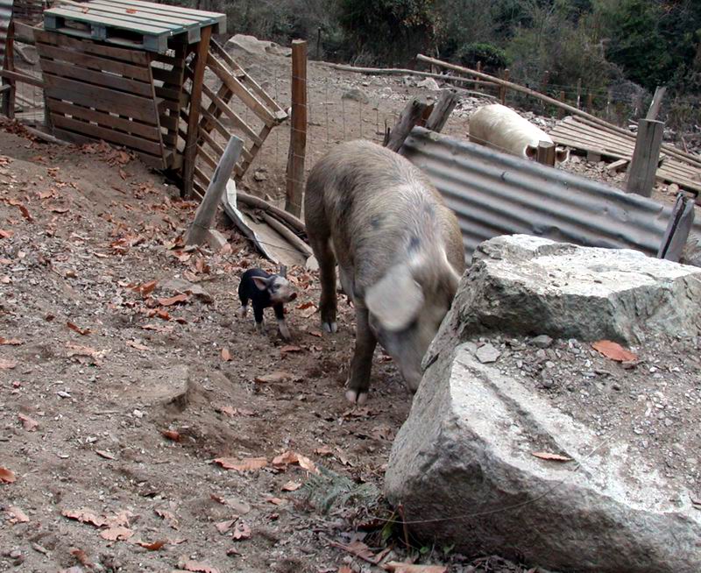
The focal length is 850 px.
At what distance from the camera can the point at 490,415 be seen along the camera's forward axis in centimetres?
296

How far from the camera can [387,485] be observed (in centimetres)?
321

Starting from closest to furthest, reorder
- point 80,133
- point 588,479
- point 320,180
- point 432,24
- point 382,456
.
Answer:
point 588,479 < point 382,456 < point 320,180 < point 80,133 < point 432,24

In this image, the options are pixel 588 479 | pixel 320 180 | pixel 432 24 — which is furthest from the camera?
pixel 432 24

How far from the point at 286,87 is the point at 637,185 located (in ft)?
37.9

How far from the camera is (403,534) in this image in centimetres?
313

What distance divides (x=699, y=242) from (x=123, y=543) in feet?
14.1

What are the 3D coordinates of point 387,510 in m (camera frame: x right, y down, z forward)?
(0.14, 0.86, 3.23)

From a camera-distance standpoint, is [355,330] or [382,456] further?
[355,330]

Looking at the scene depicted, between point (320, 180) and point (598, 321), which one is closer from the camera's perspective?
point (598, 321)

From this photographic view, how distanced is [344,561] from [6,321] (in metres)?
2.97

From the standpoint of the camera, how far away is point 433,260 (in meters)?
4.70

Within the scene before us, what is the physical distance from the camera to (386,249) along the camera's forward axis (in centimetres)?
500

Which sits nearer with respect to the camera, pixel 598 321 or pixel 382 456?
pixel 598 321

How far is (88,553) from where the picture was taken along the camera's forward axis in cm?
312

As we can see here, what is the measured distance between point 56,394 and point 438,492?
2.30 metres

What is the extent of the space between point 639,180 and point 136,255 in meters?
4.03

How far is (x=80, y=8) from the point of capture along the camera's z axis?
30.8ft

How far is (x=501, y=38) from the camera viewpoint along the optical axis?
3188cm

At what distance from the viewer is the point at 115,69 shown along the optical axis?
9.10 meters

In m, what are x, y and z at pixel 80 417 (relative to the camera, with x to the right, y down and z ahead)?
(-1.33, 0.64, 4.15)

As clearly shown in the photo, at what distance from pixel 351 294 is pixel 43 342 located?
2028 millimetres

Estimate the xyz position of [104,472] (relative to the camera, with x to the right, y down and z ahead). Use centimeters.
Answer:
(-109, 83, 375)
